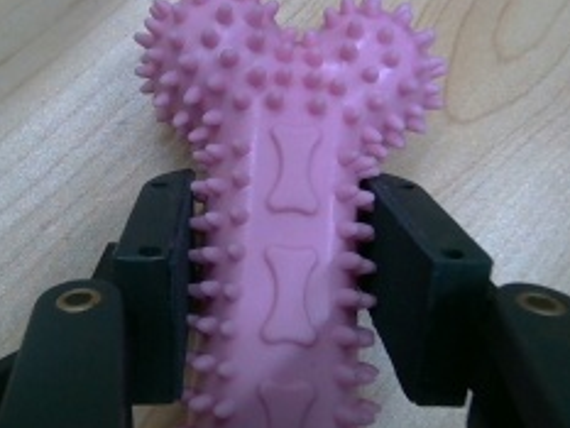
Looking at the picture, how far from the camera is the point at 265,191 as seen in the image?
0.081 meters

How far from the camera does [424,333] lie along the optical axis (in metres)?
0.076

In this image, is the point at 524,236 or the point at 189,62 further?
the point at 524,236

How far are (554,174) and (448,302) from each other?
72 millimetres

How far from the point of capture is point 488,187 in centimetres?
12.6

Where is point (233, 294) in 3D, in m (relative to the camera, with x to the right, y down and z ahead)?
(-0.008, 0.012, 0.078)

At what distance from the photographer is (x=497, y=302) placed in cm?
7.3

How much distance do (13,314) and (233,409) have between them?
5.5 cm

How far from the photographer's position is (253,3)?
84 mm

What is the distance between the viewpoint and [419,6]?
5.22 inches

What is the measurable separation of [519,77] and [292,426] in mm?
102

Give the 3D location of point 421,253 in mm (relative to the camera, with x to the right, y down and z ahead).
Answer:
(18, 5, 75)

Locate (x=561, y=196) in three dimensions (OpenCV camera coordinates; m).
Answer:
(0.063, -0.004, 0.129)

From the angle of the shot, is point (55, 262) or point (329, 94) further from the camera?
point (55, 262)

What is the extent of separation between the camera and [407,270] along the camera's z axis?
0.080m

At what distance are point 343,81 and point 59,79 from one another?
0.222 ft

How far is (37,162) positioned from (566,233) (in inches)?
4.68

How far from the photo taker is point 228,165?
82 mm

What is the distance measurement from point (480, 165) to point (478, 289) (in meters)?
0.060

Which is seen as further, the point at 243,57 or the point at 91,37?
the point at 91,37

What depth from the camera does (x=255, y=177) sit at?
8.1 centimetres
